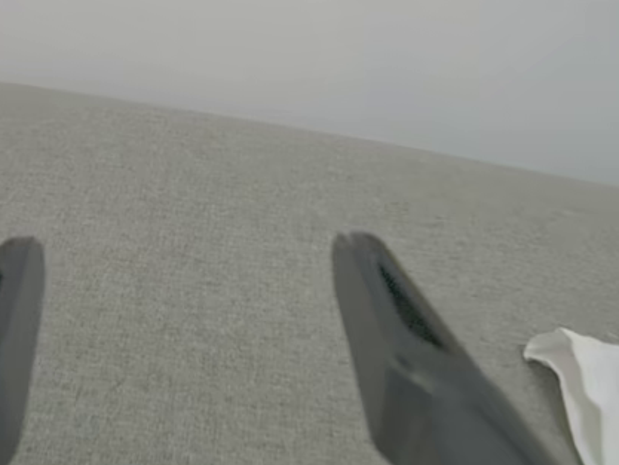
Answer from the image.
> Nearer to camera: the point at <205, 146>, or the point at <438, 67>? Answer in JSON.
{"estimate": "point at <205, 146>"}
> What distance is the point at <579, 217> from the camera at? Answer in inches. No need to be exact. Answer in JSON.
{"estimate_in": 17}
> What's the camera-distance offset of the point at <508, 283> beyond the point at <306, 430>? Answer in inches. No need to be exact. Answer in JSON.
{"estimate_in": 4}
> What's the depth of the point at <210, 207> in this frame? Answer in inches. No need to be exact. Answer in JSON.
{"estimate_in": 14}
